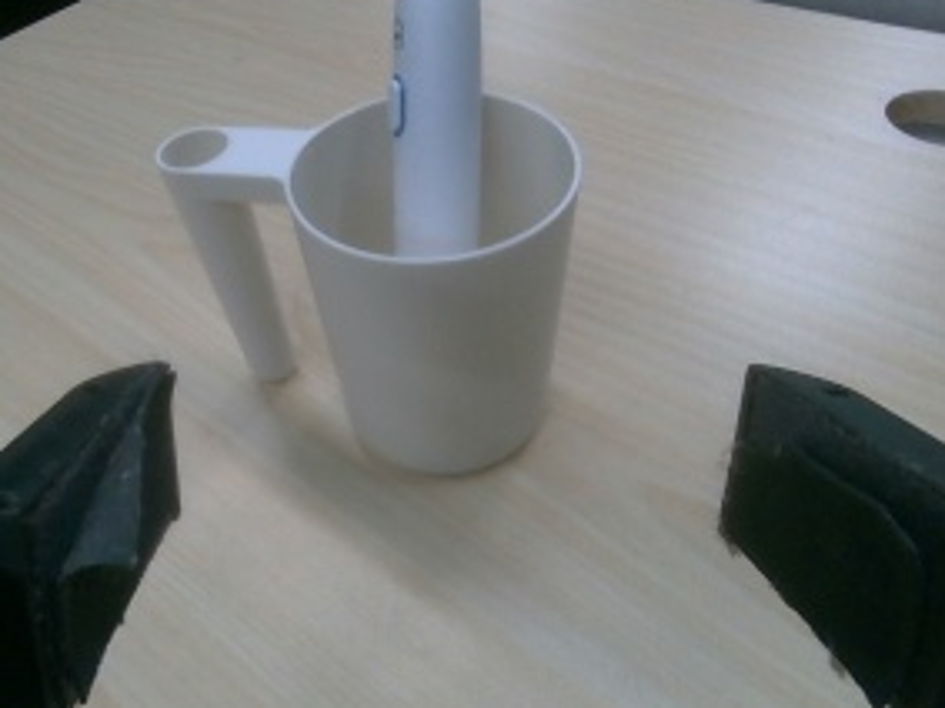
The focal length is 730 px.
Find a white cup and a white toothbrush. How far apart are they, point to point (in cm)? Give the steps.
White cup: pixel (445, 295), depth ≈ 17.0 cm
White toothbrush: pixel (435, 91), depth ≈ 18.8 cm
Gap in the image plane ≈ 5.4 cm
Depth gap = 18.8 - 17.0 = 1.8 cm
Distance = sqrt(gap in the image plane^2 + depth gap^2) = sqrt(5.4^2 + 1.8^2) = 5.7 cm
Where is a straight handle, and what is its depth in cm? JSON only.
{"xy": [232, 232], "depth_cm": 21.3}
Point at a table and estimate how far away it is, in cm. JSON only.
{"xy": [716, 268], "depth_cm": 28.8}
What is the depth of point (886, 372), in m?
0.248
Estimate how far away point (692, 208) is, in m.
0.313
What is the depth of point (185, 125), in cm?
40.7
